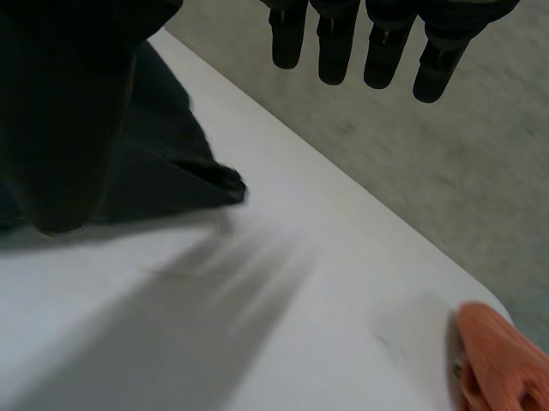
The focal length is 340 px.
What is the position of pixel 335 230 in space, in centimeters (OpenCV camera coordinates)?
(8.4, 3.7, 44.1)

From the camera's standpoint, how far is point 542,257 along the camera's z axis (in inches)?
23.01

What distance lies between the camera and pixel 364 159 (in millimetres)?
665

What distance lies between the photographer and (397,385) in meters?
0.298

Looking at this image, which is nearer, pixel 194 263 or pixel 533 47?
pixel 194 263

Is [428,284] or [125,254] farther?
[428,284]

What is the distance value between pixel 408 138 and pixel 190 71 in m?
0.424

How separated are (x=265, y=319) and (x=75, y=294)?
137 millimetres

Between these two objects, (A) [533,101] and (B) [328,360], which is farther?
(A) [533,101]

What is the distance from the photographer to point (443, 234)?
647 mm

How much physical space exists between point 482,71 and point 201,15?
0.556 metres

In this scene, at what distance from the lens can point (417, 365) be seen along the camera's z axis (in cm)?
33.0

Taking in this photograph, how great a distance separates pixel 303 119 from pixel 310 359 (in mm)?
519

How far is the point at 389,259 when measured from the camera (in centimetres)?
46.7

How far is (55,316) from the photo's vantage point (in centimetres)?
19.2

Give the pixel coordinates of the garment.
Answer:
(184, 175)

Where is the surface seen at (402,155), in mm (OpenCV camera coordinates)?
(247, -89, 634)

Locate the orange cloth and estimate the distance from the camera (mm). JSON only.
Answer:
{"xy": [497, 360], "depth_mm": 299}

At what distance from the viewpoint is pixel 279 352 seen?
0.844ft
